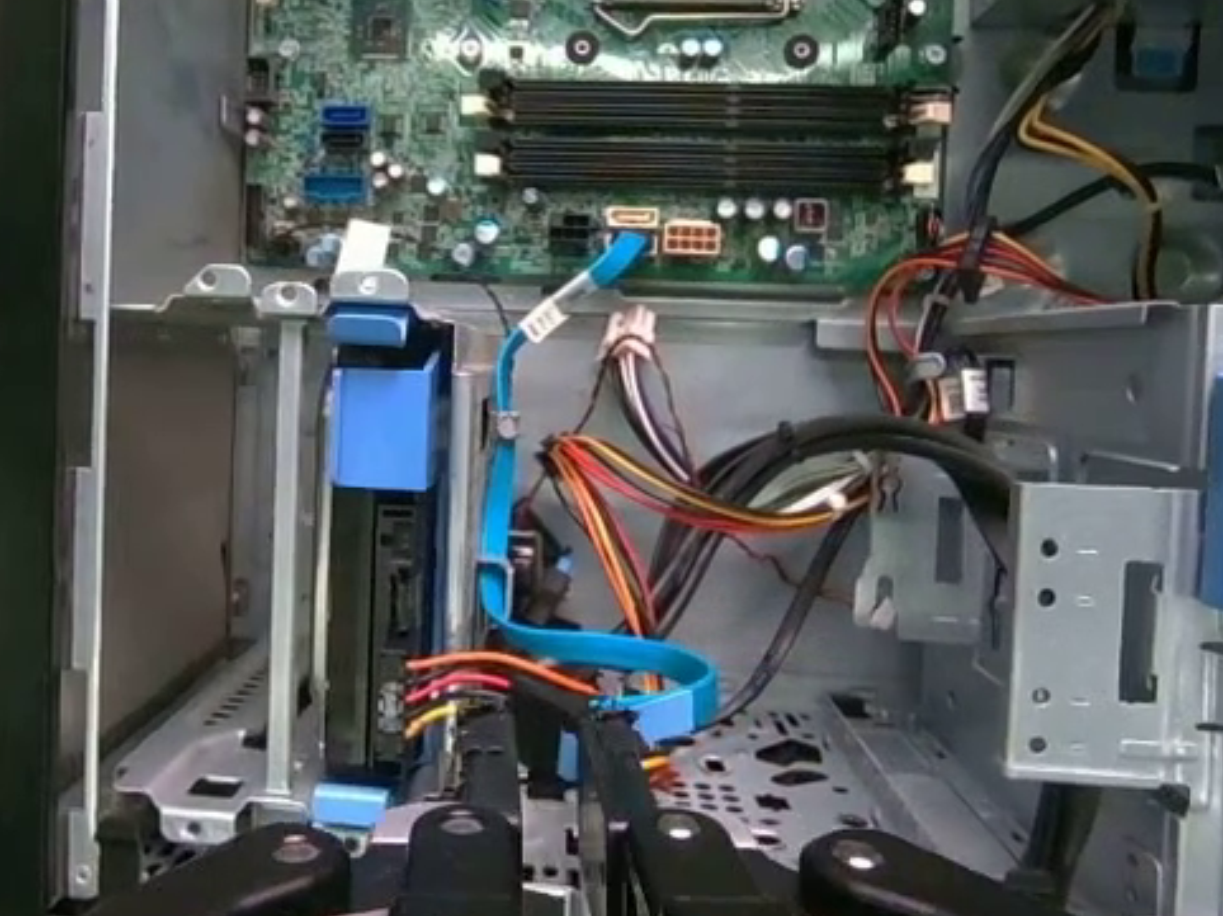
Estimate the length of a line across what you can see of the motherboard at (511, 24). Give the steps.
Physical size ≈ 24.7 cm
Endpoints: (252, 24), (952, 24)
Size in the image = 952 - 252 = 700 px
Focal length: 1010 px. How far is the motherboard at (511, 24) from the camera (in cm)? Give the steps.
Distance from the camera = focal length · physical size / size in the image = 1010 · 24.7 / 700 = 35.6 cm
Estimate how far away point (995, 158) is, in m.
0.330
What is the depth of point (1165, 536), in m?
0.200
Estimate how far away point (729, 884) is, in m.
0.098
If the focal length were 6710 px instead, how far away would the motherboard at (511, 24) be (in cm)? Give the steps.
Distance from the camera = focal length · physical size / size in the image = 6710 · 24.7 / 700 = 236.8 cm
